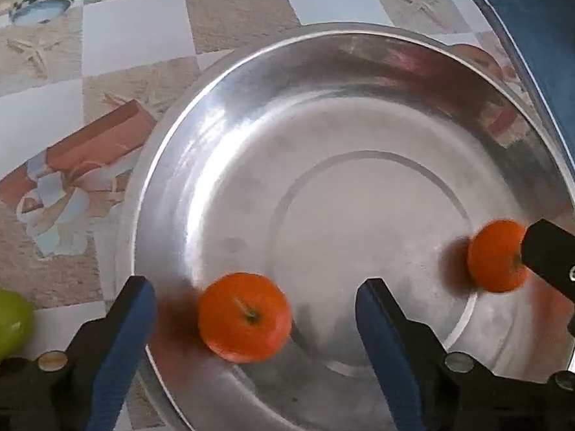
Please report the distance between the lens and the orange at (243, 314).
About 142 millimetres.
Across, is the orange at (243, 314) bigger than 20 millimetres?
Yes.
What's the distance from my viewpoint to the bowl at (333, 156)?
About 199 millimetres.
